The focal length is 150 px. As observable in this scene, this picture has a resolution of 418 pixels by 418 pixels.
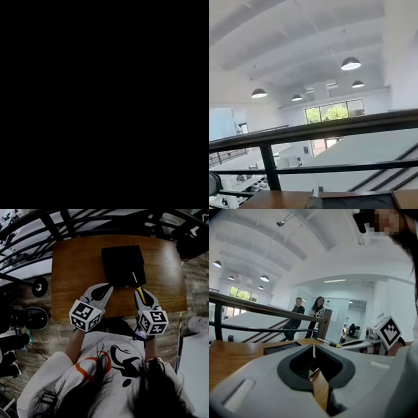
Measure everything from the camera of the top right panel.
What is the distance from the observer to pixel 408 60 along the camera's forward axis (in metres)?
3.160

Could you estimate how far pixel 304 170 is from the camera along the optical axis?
2.394 feet

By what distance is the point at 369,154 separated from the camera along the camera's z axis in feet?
6.336

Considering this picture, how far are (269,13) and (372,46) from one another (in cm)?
325.1

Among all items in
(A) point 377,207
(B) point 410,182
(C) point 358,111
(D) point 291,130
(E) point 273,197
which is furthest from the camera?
(C) point 358,111

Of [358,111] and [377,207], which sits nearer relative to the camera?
[377,207]

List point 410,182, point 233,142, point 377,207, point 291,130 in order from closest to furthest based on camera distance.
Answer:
1. point 377,207
2. point 291,130
3. point 233,142
4. point 410,182

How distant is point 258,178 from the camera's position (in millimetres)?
4334

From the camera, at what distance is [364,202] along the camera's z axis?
32.3 cm

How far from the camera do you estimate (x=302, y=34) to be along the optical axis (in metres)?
4.227

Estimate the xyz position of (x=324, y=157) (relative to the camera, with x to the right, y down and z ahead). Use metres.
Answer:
(0.164, 0.780, 2.143)

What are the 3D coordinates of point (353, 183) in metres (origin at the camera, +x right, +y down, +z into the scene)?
(0.602, 1.142, 1.965)

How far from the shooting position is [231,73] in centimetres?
517.5

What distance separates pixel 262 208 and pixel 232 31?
13.799 ft

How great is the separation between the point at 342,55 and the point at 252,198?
17.411ft

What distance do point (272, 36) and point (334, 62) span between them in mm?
2322

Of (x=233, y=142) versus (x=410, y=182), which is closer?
(x=233, y=142)

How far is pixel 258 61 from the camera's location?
16.498 feet

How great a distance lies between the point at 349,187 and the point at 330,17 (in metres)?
3.829

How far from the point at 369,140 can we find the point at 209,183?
2.143m

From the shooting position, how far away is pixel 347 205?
32.4cm

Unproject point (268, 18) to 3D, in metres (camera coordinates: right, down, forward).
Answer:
(-1.029, -2.055, 3.486)

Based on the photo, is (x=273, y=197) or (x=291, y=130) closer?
(x=273, y=197)
